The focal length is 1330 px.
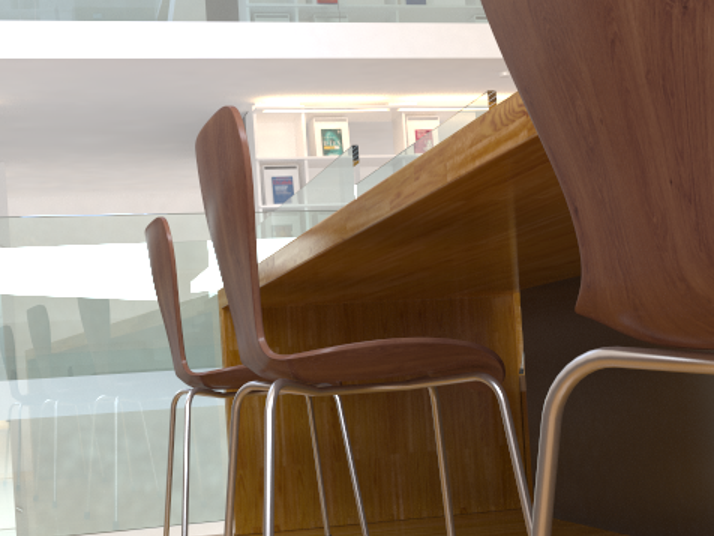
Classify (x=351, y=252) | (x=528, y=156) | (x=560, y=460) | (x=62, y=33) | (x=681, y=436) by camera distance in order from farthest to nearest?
1. (x=62, y=33)
2. (x=560, y=460)
3. (x=681, y=436)
4. (x=351, y=252)
5. (x=528, y=156)

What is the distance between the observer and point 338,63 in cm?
839

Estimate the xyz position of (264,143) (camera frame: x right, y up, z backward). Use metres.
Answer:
(-0.66, 0.88, -9.63)

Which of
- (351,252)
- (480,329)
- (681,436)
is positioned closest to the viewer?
(351,252)

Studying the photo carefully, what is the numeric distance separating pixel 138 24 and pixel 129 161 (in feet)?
11.4

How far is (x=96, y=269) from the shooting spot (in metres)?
3.25

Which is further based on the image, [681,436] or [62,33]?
[62,33]

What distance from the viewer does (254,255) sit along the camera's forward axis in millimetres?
1606

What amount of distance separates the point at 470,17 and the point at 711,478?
21.4ft

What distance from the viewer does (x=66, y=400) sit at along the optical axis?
3193mm

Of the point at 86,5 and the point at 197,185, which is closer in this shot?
the point at 86,5

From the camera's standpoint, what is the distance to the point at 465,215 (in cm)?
169

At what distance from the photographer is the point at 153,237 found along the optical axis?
2.60 metres

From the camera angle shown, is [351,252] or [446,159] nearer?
[446,159]

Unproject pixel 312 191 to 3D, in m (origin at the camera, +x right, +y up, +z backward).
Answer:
(-0.19, 0.34, -5.95)

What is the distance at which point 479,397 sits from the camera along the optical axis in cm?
340

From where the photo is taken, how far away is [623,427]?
8.94 ft

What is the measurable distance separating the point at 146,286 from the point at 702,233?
9.05 feet

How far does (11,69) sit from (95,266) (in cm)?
516

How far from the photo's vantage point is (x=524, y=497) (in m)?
1.61

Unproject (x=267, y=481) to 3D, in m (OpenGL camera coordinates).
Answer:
(-0.10, -0.25, -1.55)

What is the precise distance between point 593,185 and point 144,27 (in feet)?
24.7

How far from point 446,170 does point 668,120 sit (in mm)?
805
